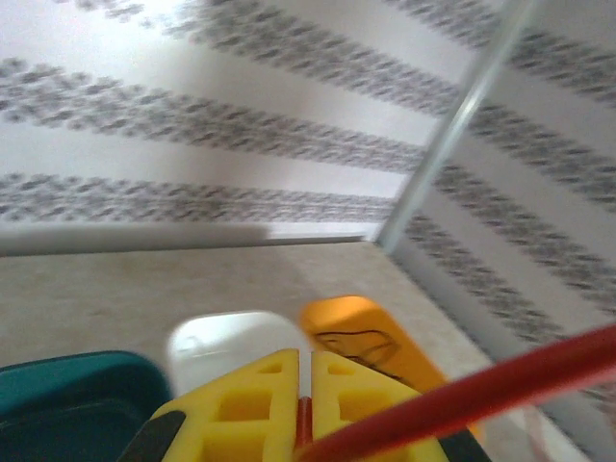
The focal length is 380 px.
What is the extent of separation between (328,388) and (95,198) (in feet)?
1.746

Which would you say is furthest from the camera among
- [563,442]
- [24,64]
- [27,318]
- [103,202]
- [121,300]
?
[563,442]

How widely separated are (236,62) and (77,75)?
0.190 m

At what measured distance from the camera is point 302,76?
1.851 ft

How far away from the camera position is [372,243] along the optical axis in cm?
88.2

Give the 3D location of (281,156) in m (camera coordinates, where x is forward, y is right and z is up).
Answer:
(0.637, -0.034, 0.131)

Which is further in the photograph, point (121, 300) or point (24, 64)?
point (121, 300)

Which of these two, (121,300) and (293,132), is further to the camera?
(293,132)

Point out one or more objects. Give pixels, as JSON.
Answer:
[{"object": "red cable", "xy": [481, 390]}]

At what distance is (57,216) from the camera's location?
50.0cm

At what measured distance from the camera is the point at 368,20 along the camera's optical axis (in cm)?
56.3

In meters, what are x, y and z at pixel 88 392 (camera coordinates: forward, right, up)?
(0.353, -0.201, -0.149)

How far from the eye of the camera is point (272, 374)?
79 mm

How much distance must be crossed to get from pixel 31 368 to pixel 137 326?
0.151m

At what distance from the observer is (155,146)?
514mm

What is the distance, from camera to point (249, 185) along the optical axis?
639 mm

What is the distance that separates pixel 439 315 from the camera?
738 mm

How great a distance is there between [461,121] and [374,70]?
0.255 m
